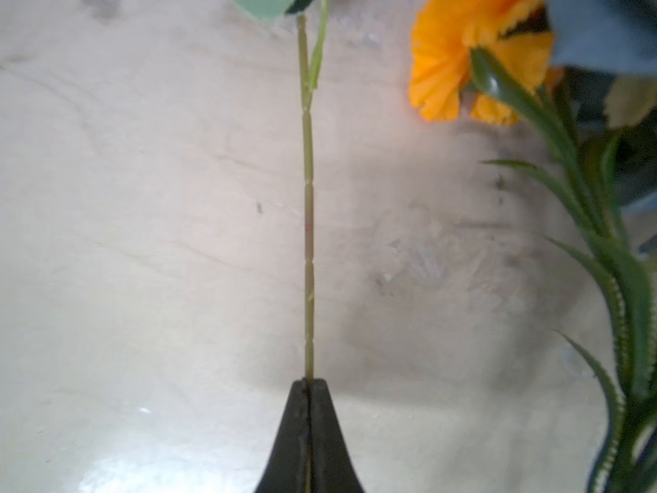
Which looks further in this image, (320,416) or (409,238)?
(409,238)

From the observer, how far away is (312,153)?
130 mm

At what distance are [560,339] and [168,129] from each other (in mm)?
199

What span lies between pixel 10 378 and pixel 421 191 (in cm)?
20.4

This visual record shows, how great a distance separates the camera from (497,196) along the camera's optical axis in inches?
5.17

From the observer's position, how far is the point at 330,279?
0.125 meters

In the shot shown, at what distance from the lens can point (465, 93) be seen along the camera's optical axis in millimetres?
134

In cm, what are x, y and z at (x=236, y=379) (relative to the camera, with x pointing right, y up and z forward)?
(-4.1, -5.5, 12.0)

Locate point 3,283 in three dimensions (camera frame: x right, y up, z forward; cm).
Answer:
(-15.4, -1.6, 12.0)

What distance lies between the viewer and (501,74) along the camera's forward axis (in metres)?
0.100

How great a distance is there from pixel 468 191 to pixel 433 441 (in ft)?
0.337

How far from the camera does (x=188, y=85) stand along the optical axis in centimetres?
13.1

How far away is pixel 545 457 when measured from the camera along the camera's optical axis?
12.3 cm

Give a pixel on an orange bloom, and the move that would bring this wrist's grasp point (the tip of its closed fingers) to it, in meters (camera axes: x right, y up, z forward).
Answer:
[447, 56], offset (0.051, 0.115, 0.010)

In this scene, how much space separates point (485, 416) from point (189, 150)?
0.173 m

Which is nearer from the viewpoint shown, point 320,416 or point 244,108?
point 320,416

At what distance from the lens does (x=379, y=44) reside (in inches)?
5.34
